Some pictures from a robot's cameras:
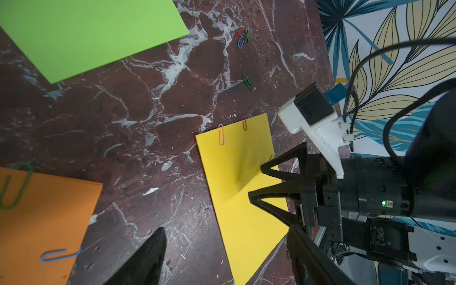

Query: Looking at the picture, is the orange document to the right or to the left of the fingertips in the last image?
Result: Left
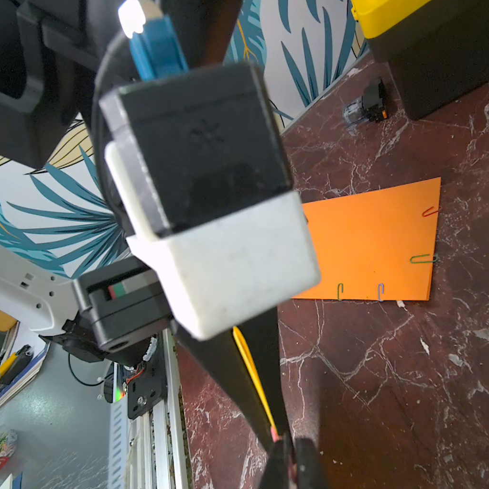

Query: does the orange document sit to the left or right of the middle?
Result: Right
